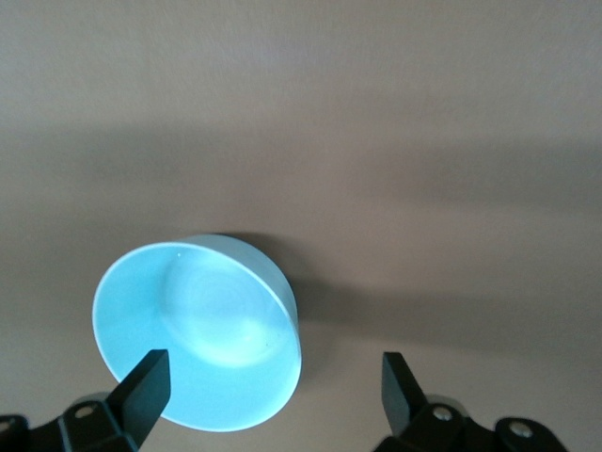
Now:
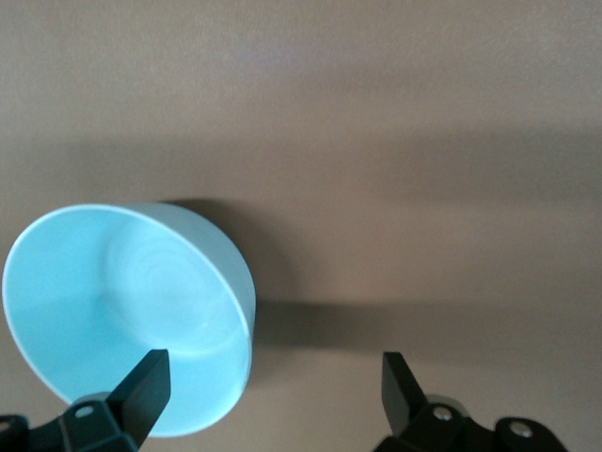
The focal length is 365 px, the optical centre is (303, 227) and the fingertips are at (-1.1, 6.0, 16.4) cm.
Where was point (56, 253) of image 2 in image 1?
[132, 283]
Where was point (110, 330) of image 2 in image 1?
[170, 343]
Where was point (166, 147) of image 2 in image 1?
[218, 184]
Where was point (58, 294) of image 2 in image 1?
[132, 315]
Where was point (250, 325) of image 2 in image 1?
[296, 329]
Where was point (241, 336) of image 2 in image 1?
[287, 341]
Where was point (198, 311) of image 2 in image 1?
[248, 322]
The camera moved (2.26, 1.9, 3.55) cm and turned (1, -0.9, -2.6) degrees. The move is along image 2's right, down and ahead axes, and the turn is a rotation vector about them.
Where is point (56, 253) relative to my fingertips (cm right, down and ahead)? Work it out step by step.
In image 1: (132, 283)
Lens distortion: small
With the camera's turn undone = (132, 283) rotated by (-1, 0.9, 2.6) degrees = (136, 281)
Parallax in x = 136 - 56 = 80 px
Pixels from centre = 136 - 303 = -167 px
Depth = (focal length * move right - pixels from centre * move ahead) / parallax = (365 * 2.26 - (-167) * 3.55) / 80 = (824.9 - (-592.85)) / 80 = 1417.75 / 80 = 17.7 cm
Right of the camera ≈ -12.1 cm
Down from the camera ≈ 1.3 cm
From the fingertips = (right, down, depth) - fingertips = (-12.1, 1.3, 17.7) - (-1.1, 6.0, 16.4) = (-11.0, -4.7, 1.3) cm
Between the fingers? no
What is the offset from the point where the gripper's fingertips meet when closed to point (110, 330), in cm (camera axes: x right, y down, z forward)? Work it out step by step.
In image 1: (170, 343)
Lens distortion: small
With the camera's turn undone = (170, 343) rotated by (-1, 0.9, 2.6) degrees = (170, 343)
Parallax in x = 170 - 110 = 60 px
Pixels from centre = 170 - 303 = -133 px
Depth = (focal length * move right - pixels from centre * move ahead) / parallax = (365 * 2.26 - (-133) * 3.55) / 60 = (824.9 - (-472.15)) / 60 = 1297.05 / 60 = 21.6 cm
Right of the camera = (x - centre x) * depth / focal length = (110 - 303) * 21.6 / 365 = -11.4 cm
Down from the camera = (y - centre y) * depth / focal length = (330 - 227) * 21.6 / 365 = 6.1 cm
From the fingertips = (right, down, depth) - fingertips = (-11.4, 6.1, 21.6) - (-1.1, 6.0, 16.4) = (-10.3, 0.1, 5.2) cm
Between the fingers? no
